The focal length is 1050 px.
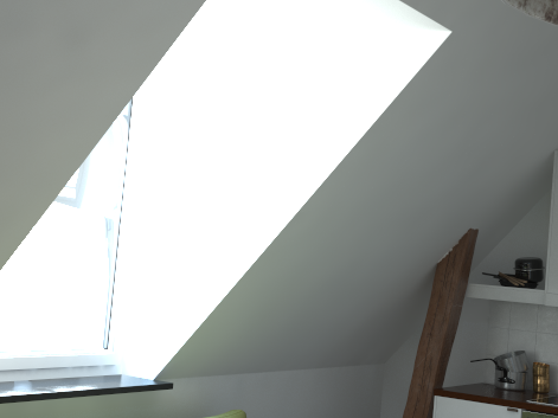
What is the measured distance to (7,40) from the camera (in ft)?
9.43

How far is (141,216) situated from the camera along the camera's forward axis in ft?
16.8

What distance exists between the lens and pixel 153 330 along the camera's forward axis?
507 centimetres

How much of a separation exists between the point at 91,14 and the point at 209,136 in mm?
2019

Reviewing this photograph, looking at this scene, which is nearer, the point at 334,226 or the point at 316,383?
the point at 334,226

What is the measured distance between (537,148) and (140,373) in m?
2.57

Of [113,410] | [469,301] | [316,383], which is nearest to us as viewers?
[113,410]

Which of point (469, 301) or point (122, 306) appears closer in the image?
point (122, 306)

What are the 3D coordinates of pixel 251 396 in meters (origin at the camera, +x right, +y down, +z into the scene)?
(-0.15, 1.02, 5.77)

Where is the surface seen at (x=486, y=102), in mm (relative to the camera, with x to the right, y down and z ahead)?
(1006, -518, 5087)

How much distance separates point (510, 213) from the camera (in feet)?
21.3

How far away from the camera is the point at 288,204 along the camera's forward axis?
473 centimetres

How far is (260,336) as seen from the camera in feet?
17.9

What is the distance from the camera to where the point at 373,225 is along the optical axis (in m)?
5.33

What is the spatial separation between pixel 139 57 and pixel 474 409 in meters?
3.51

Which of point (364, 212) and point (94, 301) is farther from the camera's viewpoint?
point (94, 301)

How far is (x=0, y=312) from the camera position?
2521cm

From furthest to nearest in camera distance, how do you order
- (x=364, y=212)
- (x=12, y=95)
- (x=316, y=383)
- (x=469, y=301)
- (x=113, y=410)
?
(x=469, y=301) → (x=316, y=383) → (x=364, y=212) → (x=113, y=410) → (x=12, y=95)

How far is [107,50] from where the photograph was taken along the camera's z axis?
3.15 m

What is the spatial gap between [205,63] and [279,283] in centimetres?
113

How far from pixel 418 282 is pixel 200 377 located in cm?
165

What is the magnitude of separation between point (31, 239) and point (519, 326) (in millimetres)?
20636

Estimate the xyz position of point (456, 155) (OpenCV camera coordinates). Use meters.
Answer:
(0.90, -0.27, 5.34)
